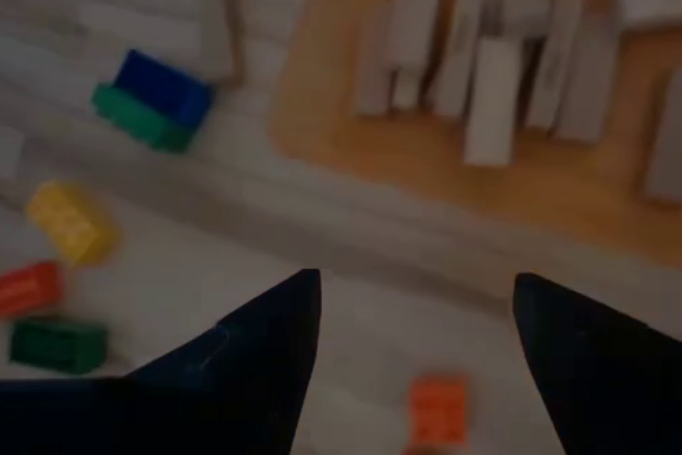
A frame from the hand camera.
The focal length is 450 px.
Sliding the Jenga block at <490, 121> over to the small square orange plastic block at <438, 394> would move it in the image in this vertical direction: down.
To avoid the small square orange plastic block at <438, 394>, the gripper should sidestep left.
In image coordinates, the Jenga block at <490, 121> lies on the following side of the gripper: right.
The way the Jenga block at <490, 121> must go, vertically in the frame, to land at the green brick at <58, 344> is down.
The Jenga block at <490, 121>, when compared with the green brick at <58, 344> in the photo, sits on the right.
